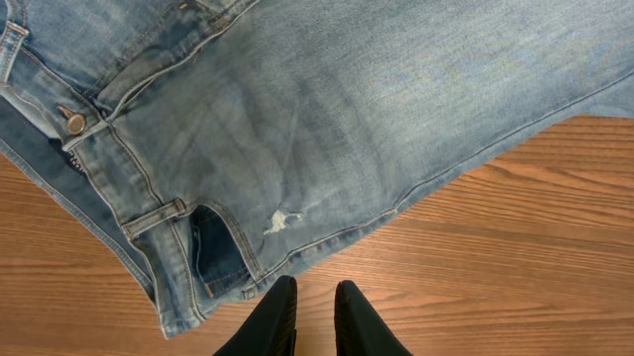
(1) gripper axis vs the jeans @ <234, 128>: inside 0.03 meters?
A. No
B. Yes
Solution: A.
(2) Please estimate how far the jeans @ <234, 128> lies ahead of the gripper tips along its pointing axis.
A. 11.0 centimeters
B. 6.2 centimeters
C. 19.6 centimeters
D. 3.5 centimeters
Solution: C.
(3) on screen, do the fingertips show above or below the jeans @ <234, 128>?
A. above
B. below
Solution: B.
